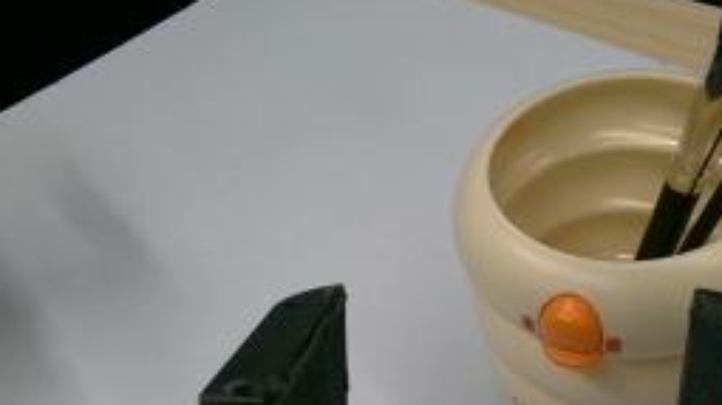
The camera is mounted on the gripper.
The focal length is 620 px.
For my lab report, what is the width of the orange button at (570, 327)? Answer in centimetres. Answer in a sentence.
The physical width of the orange button at (570, 327) comes out to 1.6 centimetres.
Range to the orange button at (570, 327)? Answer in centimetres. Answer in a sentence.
In this image, the depth of the orange button at (570, 327) is roughly 15.4 centimetres.
